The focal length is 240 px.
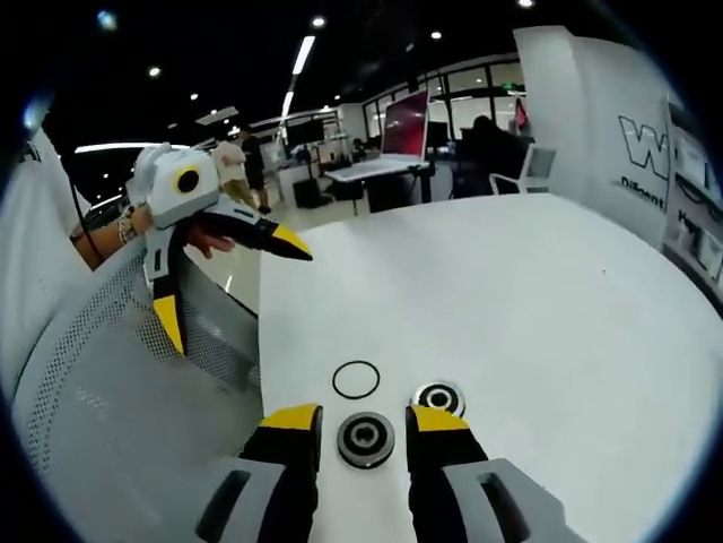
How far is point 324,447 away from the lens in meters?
0.158

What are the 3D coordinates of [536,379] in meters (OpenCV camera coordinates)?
(0.166, 0.089, 0.175)

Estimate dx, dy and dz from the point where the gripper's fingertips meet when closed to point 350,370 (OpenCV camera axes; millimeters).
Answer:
(-17, 18, 96)

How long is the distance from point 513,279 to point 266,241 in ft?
1.091

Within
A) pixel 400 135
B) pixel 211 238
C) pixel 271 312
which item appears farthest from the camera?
pixel 400 135

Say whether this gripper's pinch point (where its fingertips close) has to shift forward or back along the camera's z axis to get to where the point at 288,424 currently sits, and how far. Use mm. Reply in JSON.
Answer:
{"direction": "back", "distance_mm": 42}

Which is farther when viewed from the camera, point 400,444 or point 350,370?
point 350,370

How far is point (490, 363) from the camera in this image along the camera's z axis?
7.97 inches

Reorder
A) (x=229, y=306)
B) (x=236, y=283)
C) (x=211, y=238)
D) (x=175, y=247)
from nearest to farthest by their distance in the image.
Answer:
(x=175, y=247) → (x=211, y=238) → (x=229, y=306) → (x=236, y=283)

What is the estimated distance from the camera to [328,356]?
0.778 feet

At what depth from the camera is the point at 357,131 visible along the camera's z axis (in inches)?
167.42

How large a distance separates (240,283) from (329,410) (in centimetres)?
189.4

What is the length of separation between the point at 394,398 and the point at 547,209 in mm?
781

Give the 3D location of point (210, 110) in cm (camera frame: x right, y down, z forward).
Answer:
(-268.0, -309.2, 264.0)

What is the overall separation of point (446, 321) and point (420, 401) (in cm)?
11.5

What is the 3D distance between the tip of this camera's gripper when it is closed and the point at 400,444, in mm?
70

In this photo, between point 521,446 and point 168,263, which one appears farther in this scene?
point 168,263

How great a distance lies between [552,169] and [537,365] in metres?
2.021

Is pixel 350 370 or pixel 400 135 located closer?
pixel 350 370

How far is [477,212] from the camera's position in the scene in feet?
1.843

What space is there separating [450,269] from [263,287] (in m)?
0.293

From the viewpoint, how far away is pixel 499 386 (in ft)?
0.591

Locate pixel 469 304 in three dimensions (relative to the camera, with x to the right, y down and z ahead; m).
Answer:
(0.130, 0.021, 0.276)

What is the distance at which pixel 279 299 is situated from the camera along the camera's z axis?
0.331 m

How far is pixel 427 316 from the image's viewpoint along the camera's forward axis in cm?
27.1

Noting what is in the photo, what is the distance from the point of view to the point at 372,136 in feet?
14.213

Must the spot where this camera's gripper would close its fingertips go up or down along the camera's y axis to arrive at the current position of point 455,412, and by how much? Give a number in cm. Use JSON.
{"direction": "down", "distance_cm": 3.2}
